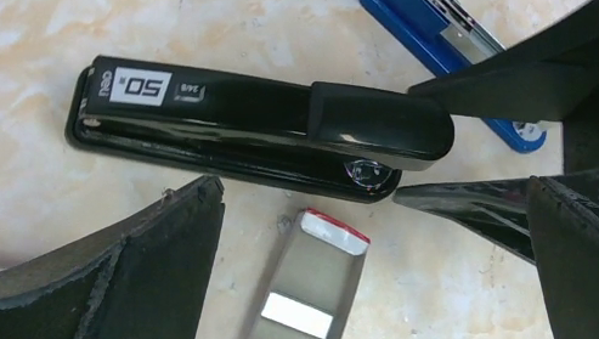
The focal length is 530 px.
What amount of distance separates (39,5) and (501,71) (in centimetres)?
19.4

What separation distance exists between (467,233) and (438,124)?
105 mm

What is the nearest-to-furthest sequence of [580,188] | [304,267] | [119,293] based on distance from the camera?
[119,293], [580,188], [304,267]

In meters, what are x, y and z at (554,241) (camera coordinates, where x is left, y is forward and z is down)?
(-0.062, 0.121, 0.018)

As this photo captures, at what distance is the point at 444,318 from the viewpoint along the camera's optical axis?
0.28 meters

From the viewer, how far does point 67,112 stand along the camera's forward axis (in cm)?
22.6

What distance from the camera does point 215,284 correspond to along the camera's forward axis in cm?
23.8

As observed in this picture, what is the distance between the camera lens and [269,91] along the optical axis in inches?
8.09

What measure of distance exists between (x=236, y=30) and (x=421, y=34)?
0.11m

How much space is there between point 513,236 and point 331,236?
8.4cm

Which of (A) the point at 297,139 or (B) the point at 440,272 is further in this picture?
(B) the point at 440,272

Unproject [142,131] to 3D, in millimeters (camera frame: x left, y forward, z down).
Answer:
(60, 214, -15)

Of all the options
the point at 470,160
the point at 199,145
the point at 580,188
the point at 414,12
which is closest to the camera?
the point at 580,188

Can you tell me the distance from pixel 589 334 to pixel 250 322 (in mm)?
162

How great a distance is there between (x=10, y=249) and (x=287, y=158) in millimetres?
111

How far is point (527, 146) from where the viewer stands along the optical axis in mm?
317

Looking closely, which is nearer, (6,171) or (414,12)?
(6,171)

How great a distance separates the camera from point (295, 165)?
0.811ft

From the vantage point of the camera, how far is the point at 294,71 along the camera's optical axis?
0.27 m

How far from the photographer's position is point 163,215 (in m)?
0.12

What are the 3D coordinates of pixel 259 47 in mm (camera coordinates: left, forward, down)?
(19, 264, -61)

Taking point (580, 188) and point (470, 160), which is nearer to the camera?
point (580, 188)

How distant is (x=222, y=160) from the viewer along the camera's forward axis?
9.31 inches
